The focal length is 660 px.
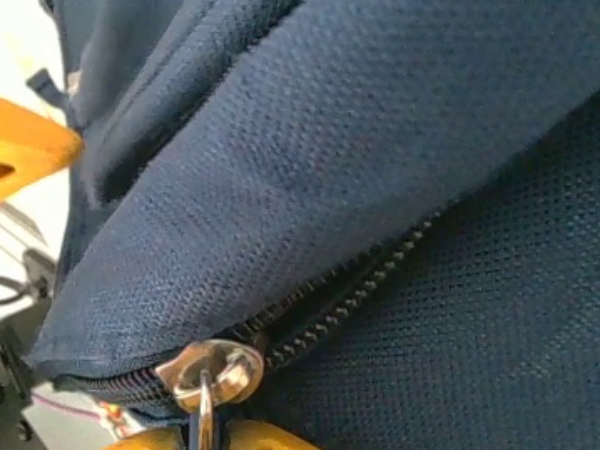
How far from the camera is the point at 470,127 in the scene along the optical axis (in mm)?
65

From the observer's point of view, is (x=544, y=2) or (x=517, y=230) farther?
(x=517, y=230)

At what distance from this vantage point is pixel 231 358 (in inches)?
3.23

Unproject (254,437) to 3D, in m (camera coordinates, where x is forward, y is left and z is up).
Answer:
(0.085, 0.006, -0.028)

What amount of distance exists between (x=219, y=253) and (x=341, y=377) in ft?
0.097

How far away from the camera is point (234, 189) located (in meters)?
0.073

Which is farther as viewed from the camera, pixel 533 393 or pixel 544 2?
pixel 533 393

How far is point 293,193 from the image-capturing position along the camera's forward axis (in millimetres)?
71

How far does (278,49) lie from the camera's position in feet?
0.215

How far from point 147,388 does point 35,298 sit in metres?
0.565

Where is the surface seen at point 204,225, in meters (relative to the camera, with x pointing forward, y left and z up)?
(0.076, 0.011, 0.000)

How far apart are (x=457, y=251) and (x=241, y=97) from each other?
1.36 inches

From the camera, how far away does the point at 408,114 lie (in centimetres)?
6.3

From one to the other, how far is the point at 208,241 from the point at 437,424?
0.140 feet

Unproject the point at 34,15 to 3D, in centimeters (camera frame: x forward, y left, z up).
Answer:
(42.0, 17.8, 14.1)

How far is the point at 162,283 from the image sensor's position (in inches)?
3.14

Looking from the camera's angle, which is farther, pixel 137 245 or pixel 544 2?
pixel 137 245

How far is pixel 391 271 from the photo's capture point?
87 mm

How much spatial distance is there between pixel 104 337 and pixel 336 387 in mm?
33

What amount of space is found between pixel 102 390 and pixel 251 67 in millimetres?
50

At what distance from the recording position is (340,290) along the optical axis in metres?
0.086
